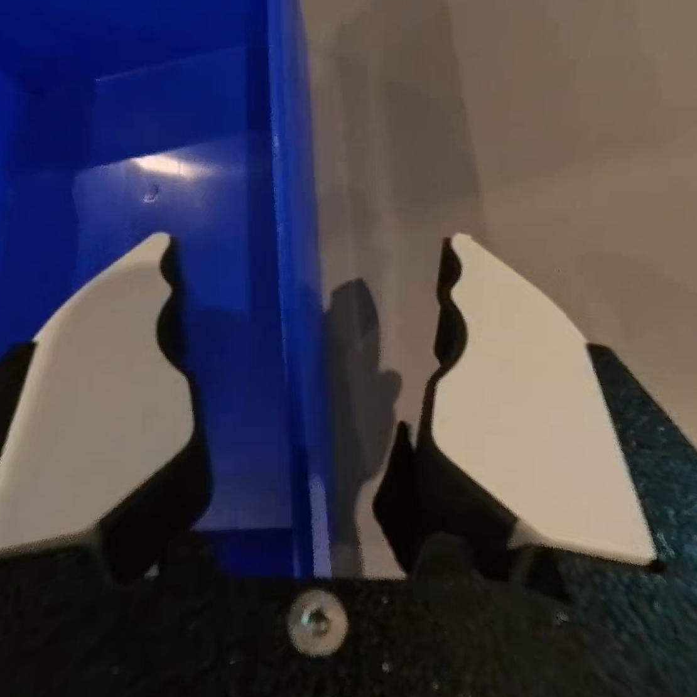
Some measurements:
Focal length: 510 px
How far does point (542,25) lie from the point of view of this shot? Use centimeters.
roughly 24.7 centimeters
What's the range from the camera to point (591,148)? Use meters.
roughly 0.233 meters
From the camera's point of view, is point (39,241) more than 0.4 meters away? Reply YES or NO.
NO
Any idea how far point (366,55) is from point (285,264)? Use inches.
roughly 7.4 inches
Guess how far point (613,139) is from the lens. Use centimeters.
roughly 23.2 centimeters
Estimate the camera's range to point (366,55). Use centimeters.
roughly 26.0 centimeters
